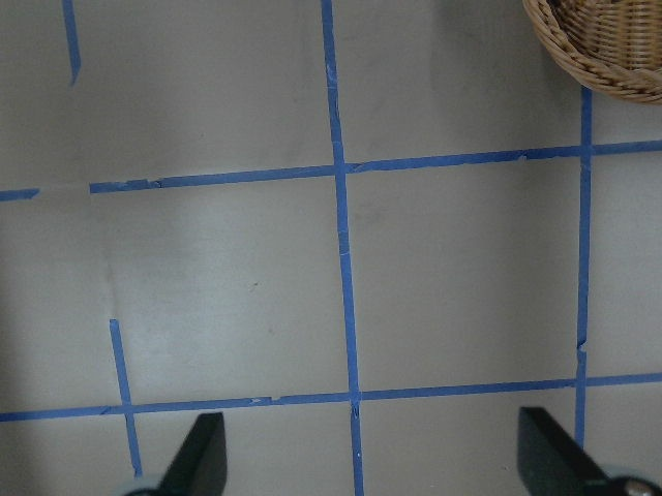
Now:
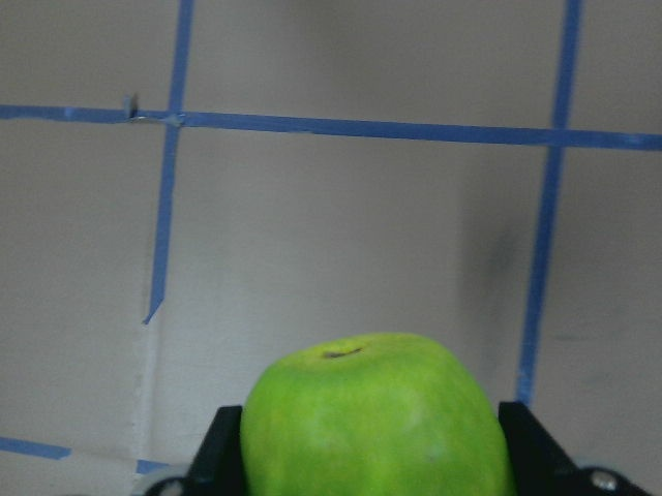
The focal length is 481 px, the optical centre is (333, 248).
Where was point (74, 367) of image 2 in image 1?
[28, 129]
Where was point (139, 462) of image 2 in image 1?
[89, 186]
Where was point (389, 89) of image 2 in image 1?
out of view
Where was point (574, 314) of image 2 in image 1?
[351, 22]
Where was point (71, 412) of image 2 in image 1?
[33, 162]
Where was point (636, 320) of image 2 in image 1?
[388, 18]
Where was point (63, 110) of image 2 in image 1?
out of view
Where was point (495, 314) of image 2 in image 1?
[303, 31]
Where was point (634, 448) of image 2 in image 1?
[400, 103]
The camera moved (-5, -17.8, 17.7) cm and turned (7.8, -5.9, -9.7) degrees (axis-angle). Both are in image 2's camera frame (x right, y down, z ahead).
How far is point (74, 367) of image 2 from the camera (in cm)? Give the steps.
Match in image 1: (28, 129)
Lens distortion: small
Without the rotation = (28, 129) rotated by (-7.8, 5.9, 9.7) degrees = (117, 160)
Parallax in y = 160 - 367 = -207 px
Pixels from centre = 160 - 248 = -88 px
Depth = (focal length · move down - pixels from centre · move ahead) / parallax = (481 · (-17.8) - (-88) · 17.7) / (-207) = (-8561.8 - (-1557.6)) / (-207) = -7004.2 / (-207) = 33.8 cm
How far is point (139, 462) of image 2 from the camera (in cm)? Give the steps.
Match in image 1: (89, 186)
Lens distortion: small
Without the rotation = (89, 186) rotated by (-7.8, 5.9, 9.7) degrees = (158, 219)
Parallax in y = 219 - 462 = -243 px
Pixels from centre = 219 - 248 = -29 px
Depth = (focal length · move down - pixels from centre · move ahead) / parallax = (481 · (-17.8) - (-29) · 17.7) / (-243) = (-8561.8 - (-513.3)) / (-243) = -8048.5 / (-243) = 33.1 cm
